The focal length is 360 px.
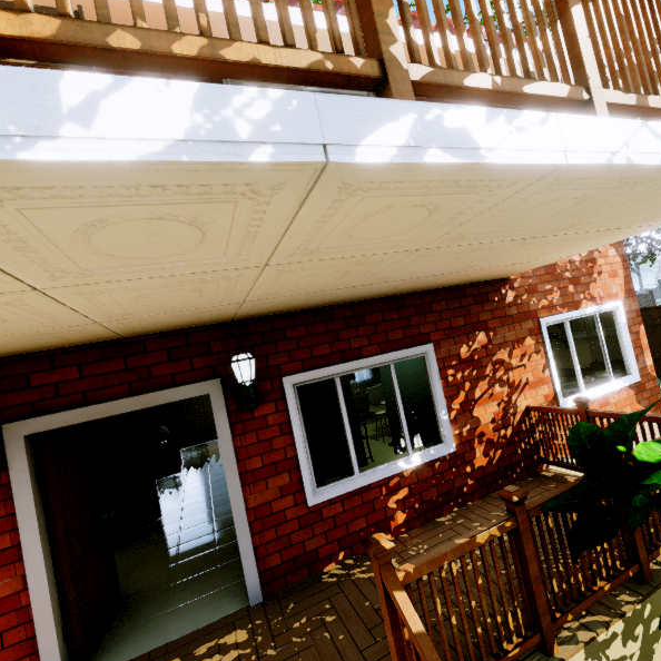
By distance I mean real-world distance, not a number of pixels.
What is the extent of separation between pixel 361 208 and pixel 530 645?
2.94 metres

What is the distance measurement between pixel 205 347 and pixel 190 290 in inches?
64.3

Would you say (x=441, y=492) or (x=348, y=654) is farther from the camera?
(x=441, y=492)

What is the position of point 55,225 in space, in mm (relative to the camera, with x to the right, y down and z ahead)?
(-794, -303, 1045)

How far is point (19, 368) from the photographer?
312 cm

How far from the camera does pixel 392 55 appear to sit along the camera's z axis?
3.89 ft

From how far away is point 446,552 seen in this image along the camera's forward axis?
216 centimetres

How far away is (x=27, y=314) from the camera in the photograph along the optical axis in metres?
1.92

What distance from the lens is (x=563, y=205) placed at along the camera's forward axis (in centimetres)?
193

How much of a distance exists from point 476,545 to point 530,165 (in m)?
2.20

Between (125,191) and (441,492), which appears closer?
(125,191)

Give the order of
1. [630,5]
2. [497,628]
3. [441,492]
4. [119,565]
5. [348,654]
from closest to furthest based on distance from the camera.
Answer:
1. [630,5]
2. [497,628]
3. [348,654]
4. [441,492]
5. [119,565]

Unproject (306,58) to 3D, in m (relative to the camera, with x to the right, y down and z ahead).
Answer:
(-0.07, -0.82, 1.08)

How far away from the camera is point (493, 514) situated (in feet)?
13.6

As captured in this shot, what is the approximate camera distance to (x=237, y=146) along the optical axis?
91cm

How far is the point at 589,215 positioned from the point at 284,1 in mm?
2205

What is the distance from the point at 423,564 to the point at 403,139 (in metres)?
2.24

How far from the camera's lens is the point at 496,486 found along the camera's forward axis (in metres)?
4.69

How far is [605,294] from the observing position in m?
5.95

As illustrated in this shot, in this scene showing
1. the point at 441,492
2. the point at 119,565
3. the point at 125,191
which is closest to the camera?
the point at 125,191

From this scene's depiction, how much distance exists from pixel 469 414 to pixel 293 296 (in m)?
3.04

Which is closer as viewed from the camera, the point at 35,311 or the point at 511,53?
the point at 511,53

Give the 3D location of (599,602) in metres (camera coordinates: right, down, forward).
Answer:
(2.04, 2.06, 2.65)
